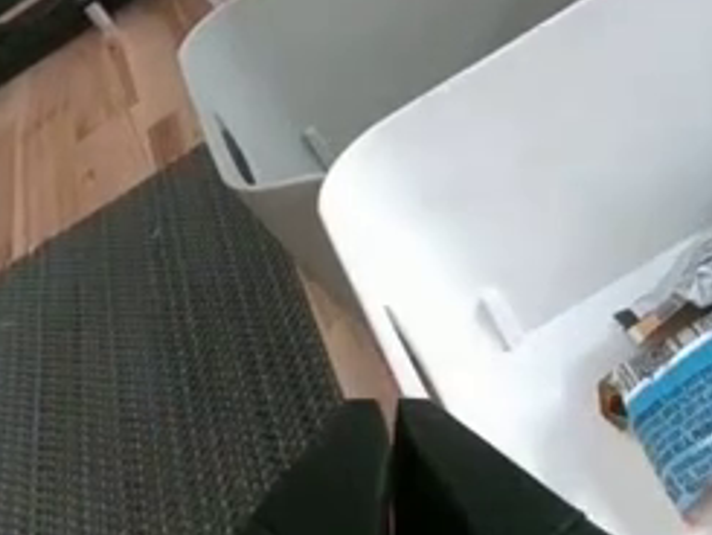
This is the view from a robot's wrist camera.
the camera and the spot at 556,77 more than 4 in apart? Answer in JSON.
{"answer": true}
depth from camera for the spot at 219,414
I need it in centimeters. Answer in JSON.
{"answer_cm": 31.7}
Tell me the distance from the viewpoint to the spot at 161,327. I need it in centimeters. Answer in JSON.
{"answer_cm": 37.0}
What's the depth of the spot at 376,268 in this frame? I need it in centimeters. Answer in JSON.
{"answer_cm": 21.4}
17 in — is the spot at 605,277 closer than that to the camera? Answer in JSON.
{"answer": true}
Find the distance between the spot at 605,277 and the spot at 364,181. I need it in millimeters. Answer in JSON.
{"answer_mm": 83}
